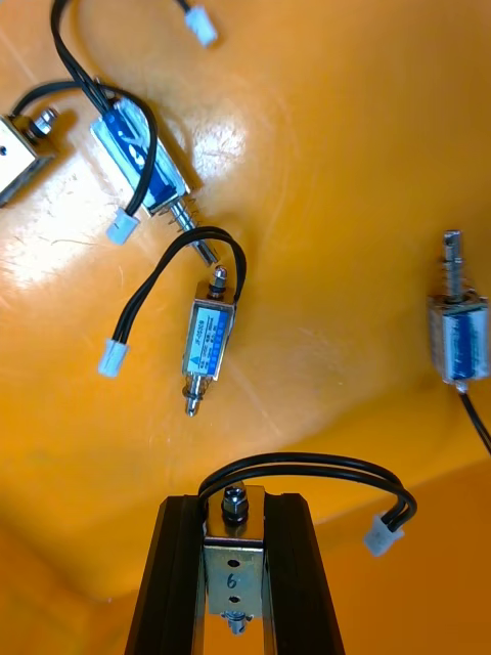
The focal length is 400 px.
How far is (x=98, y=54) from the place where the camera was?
4.58 inches

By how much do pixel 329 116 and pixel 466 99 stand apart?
0.04 metres

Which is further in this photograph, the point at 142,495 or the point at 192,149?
the point at 142,495

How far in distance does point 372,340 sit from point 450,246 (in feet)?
0.14

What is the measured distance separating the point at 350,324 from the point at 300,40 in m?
0.09

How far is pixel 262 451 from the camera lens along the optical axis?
17.9 cm

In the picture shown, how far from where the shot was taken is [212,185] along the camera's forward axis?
0.432 feet

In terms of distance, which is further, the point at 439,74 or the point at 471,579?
the point at 471,579

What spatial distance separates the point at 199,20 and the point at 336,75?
0.04 metres

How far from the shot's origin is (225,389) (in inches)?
6.51

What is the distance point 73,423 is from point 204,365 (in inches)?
2.88

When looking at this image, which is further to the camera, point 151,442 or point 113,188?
point 151,442

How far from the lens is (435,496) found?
17.5 cm

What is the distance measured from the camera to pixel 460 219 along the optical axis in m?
0.13

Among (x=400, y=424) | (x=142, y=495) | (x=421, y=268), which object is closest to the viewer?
(x=421, y=268)

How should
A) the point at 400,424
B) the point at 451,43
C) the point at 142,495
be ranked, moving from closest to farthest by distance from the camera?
the point at 451,43
the point at 400,424
the point at 142,495

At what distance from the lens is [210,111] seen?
0.401ft

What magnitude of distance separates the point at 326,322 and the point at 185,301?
54 mm

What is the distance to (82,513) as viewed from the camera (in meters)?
0.20

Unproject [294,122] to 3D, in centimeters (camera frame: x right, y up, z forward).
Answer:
(1.8, 6.0, 12.3)

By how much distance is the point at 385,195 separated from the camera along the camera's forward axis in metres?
0.13

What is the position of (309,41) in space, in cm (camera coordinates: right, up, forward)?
(2.1, 7.9, 11.4)

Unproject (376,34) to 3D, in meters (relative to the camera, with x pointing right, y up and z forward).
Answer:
(0.040, 0.080, 0.113)
